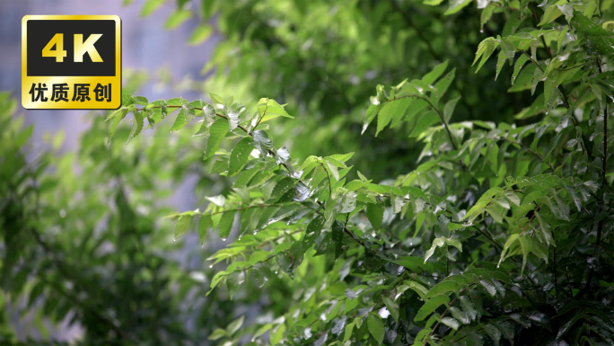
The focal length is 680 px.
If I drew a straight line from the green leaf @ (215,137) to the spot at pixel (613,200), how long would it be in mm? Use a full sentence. The segment joining the green leaf @ (215,137) and the spot at pixel (613,200) has a length of 420 mm.
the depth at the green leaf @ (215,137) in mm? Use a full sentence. The picture puts the green leaf @ (215,137) at a depth of 707 mm.
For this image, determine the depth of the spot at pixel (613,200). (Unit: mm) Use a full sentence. The camera is separated from the spot at pixel (613,200) by 713 mm.
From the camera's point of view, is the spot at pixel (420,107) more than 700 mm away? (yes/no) Yes
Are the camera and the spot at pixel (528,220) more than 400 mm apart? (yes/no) Yes
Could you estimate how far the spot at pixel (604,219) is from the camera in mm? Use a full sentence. Relative to the camera, the spot at pixel (604,219) sits at a depth of 707 mm.
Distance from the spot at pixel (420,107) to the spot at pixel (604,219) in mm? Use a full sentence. Measured in 3D, the distance from the spot at pixel (604,219) to the spot at pixel (420,107) is 275 mm.
